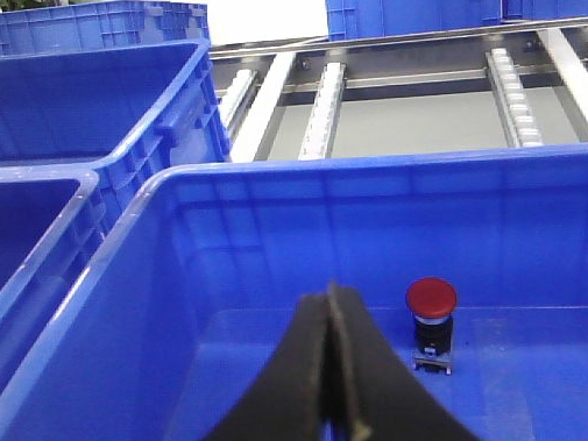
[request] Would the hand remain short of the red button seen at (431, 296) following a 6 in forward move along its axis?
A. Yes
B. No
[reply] A.
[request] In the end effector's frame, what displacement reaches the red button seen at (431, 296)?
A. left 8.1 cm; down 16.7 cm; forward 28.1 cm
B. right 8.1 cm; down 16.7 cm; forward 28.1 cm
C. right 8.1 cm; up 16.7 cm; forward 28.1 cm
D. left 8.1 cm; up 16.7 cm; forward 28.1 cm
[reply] B.
